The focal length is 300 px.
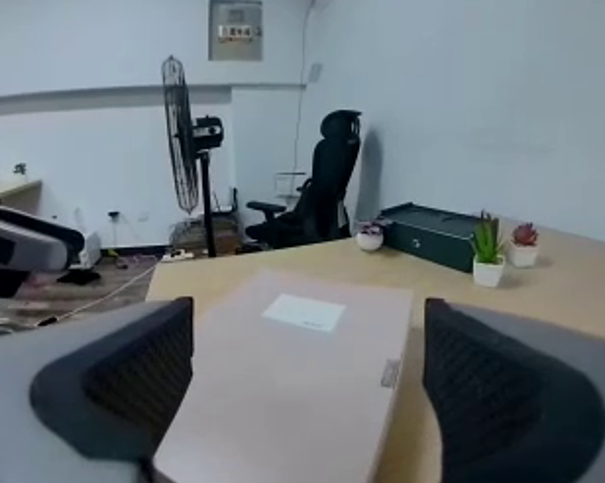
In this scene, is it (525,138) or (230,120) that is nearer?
(525,138)

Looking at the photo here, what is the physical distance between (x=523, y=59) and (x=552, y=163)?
1.126 feet

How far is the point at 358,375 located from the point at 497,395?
229 millimetres

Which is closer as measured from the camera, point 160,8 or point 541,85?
point 541,85

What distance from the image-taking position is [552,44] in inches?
22.33

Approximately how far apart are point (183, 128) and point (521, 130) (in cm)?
136.3

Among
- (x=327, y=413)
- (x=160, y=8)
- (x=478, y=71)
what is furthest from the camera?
(x=160, y=8)

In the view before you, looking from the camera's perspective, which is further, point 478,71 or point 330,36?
point 330,36

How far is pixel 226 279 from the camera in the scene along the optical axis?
581mm

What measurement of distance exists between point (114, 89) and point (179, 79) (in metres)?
1.204

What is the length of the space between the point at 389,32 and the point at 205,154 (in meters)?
1.152

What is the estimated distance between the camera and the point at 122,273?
211.9 centimetres

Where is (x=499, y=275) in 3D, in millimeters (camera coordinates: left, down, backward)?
(-336, 75, -471)

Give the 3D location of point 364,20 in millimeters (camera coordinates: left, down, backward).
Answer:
(-382, -1298, -1416)

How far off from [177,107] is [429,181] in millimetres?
1211

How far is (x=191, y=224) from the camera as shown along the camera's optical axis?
2256 millimetres

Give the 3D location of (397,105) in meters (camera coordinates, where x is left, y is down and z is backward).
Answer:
(-0.492, -0.672, -1.343)

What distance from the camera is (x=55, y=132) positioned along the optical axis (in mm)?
1847

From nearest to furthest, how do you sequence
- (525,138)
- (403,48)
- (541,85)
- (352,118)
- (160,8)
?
1. (541,85)
2. (525,138)
3. (403,48)
4. (352,118)
5. (160,8)

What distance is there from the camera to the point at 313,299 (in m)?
0.398

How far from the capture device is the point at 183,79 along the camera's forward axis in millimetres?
1210

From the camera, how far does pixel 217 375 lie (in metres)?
0.276

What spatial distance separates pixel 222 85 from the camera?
2.077 metres
